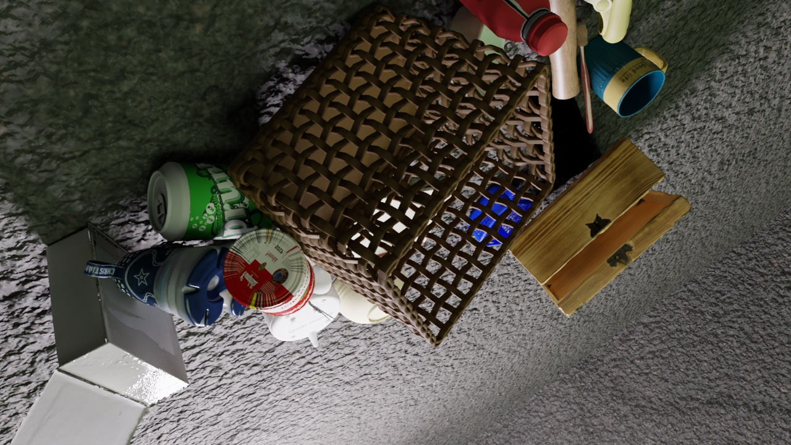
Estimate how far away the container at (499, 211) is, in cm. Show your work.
Opposite edges: (512, 192), (476, 240)
Physical size across the line of sight ≈ 11.2 cm
Size in pixels = sqrt((512 - 476)^2 + (240 - 192)^2) = 60 px
Focal length ≈ 570 px
Depth = focal length * physical size / size in pixels = 570 * 11.2 / 60 = 106.4 cm
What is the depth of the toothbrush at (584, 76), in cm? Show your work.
Opposite edges: (581, 20), (588, 133)
Physical size across the line of sight ≈ 16.9 cm
Size in pixels = sqrt((588 - 581)^2 + (133 - 20)^2) = 113 px
Depth = focal length * physical size / size in pixels = 570 * 16.9 / 113 = 85.2 cm
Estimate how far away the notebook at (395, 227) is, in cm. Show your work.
Opposite edges: (353, 256), (449, 196)
Physical size across the line of sight ≈ 18.7 cm
Size in pixels = sqrt((449 - 353)^2 + (256 - 196)^2) = 113 px
Depth = focal length * physical size / size in pixels = 570 * 18.7 / 113 = 94.3 cm
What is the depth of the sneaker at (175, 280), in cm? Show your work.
Opposite edges: (84, 271), (246, 308)
Physical size across the line of sight ≈ 20.2 cm
Size in pixels = sqrt((246 - 84)^2 + (308 - 271)^2) = 166 px
Depth = focal length * physical size / size in pixels = 570 * 20.2 / 166 = 69.4 cm
